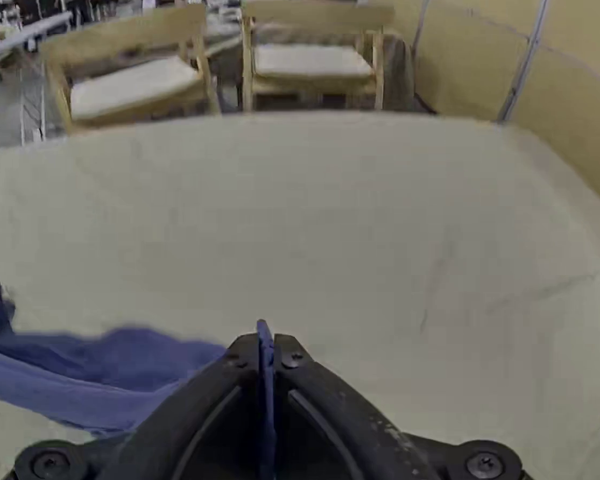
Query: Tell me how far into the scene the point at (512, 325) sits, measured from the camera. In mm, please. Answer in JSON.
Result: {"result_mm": 325}
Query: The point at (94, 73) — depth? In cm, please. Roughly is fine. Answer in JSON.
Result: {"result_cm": 126}
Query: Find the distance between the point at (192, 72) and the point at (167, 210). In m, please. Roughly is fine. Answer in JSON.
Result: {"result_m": 0.77}
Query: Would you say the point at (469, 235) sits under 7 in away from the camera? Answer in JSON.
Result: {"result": false}
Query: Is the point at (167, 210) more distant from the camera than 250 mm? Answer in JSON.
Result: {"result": true}
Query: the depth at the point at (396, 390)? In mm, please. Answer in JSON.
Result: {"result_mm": 277}
